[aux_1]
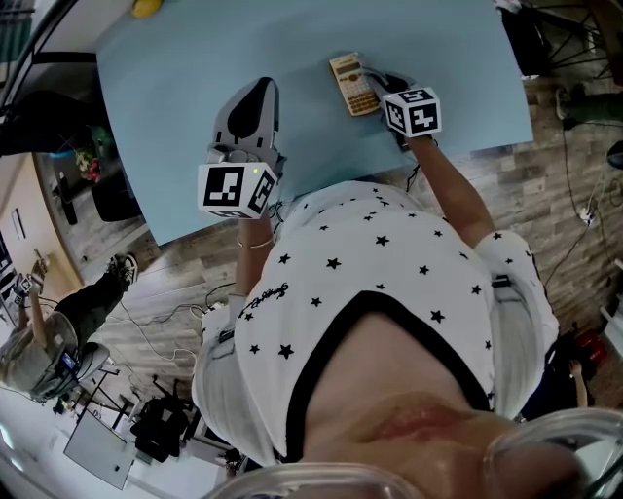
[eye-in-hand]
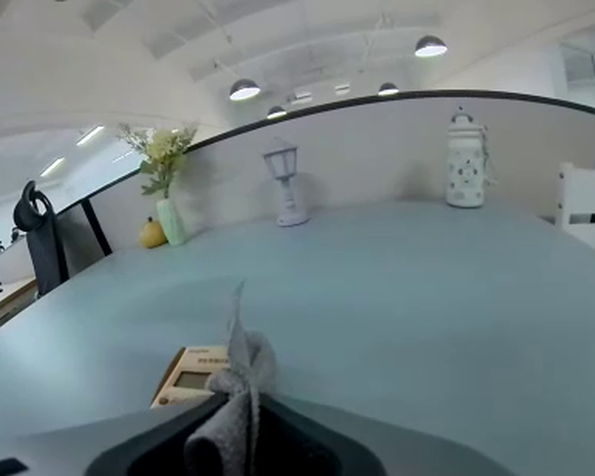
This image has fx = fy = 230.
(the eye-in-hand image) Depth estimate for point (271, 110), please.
566.7 cm.
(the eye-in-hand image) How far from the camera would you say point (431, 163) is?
56.4 cm.
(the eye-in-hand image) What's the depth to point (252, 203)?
64.4 cm.
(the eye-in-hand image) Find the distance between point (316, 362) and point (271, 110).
646.4 cm.
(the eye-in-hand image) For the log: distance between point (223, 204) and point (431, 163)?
56.2 cm.
